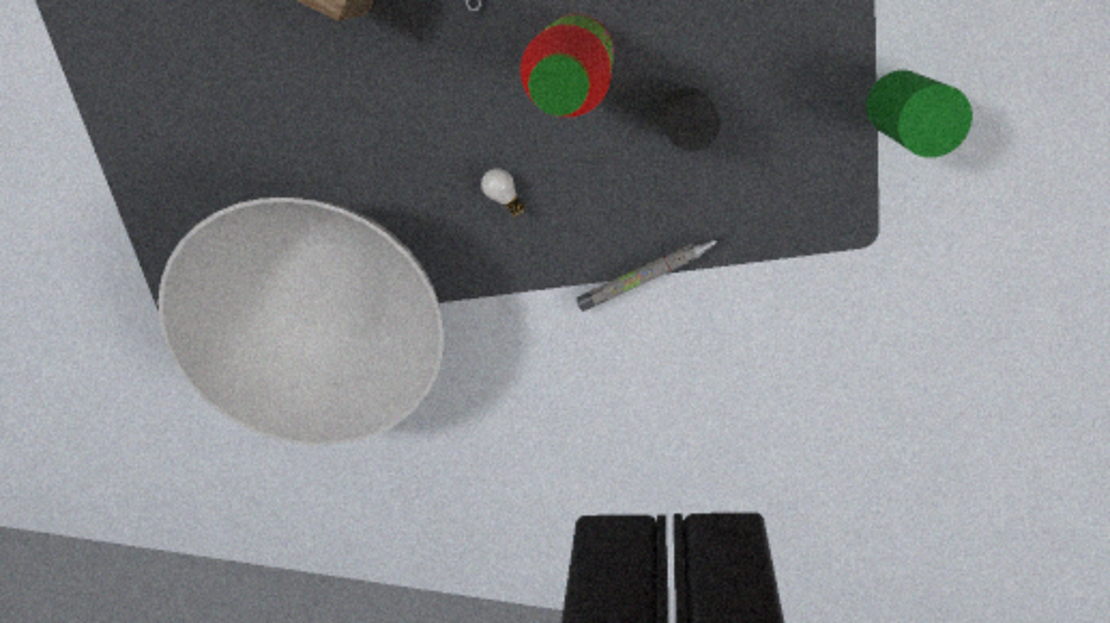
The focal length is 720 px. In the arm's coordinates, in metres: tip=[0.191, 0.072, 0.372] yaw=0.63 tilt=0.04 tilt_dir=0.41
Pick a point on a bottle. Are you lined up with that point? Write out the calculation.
Bottle: at (565, 74)
Going straight down, the gripper lands at: (634, 90)
Gap right in the picture ≈ -0.035 m
Gap up in the picture ≈ 0.035 m
Picture right, in the arm's axes = (cos(yaw), sin(yaw)) = (cos(0.63), sin(0.63)) = (0.808, 0.589)
Picture up, in the arm's axes = (-sin(yaw), cos(yaw)) = (-0.589, 0.808)
Move = gap right * picture right + gap up * picture up = -0.035 * (0.808, 0.589) + 0.035 * (-0.589, 0.808) = (-0.049, 0.008) m
Goal = tip + move = (0.191, 0.072) + (-0.049, 0.008) = (0.142, 0.080) m
Distance to move = sqrt((-0.049)^2 + 0.008^2) = 0.050 m
Lined up (within 0.02 m)? 0.050 >= 0.02, so no
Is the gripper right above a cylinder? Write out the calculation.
Cylinder: at (690, 119)
Going straight down, the gripper lands at: (634, 90)
Gap right in the picture ≈ 0.037 m
Gap up in the picture ≈ -0.015 m
Picture right, in the arm's axes = (cos(yaw), sin(yaw)) = (cos(0.63), sin(0.63)) = (0.808, 0.589)
Picture up, in the arm's axes = (-sin(yaw), cos(yaw)) = (-0.589, 0.808)
Move = gap right * picture right + gap up * picture up = 0.037 * (0.808, 0.589) + (-0.015) * (-0.589, 0.808) = (0.039, 0.010) m
Goal = tip + move = (0.191, 0.072) + (0.039, 0.010) = (0.230, 0.082) m
Distance to move = sqrt(0.039^2 + 0.010^2) = 0.040 m
Lined up (within 0.02 m)? 0.040 >= 0.02, so no
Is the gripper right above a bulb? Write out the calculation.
Bulb: at (501, 190)
Going straight down, the gripper lands at: (634, 90)
Gap right in the picture ≈ -0.099 m
Gap up in the picture ≈ -0.066 m
Picture right, in the arm's axes = (cos(yaw), sin(yaw)) = (cos(0.63), sin(0.63)) = (0.808, 0.589)
Picture up, in the arm's axes = (-sin(yaw), cos(yaw)) = (-0.589, 0.808)
Move = gap right * picture right + gap up * picture up = -0.099 * (0.808, 0.589) + (-0.066) * (-0.589, 0.808) = (-0.041, -0.112) m
Goal = tip + move = (0.191, 0.072) + (-0.041, -0.112) = (0.150, -0.040) m
Distance to move = sqrt((-0.041)^2 + (-0.112)^2) = 0.119 m
Lined up (within 0.02 m)? 0.119 >= 0.02, so no
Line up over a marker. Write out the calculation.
Marker: at (645, 273)
Going straight down, the gripper lands at: (634, 90)
Gap right in the picture ≈ 0.003 m
Gap up in the picture ≈ -0.140 m
Picture right, in the arm's axes = (cos(yaw), sin(yaw)) = (cos(0.63), sin(0.63)) = (0.808, 0.589)
Picture up, in the arm's axes = (-sin(yaw), cos(yaw)) = (-0.589, 0.808)
Move = gap right * picture right + gap up * picture up = 0.003 * (0.808, 0.589) + (-0.140) * (-0.589, 0.808) = (0.085, -0.111) m
Goal = tip + move = (0.191, 0.072) + (0.085, -0.111) = (0.276, -0.039) m
Distance to move = sqrt(0.085^2 + (-0.111)^2) = 0.140 m
Lined up already (within 0.02 m)? 0.140 >= 0.02, so no
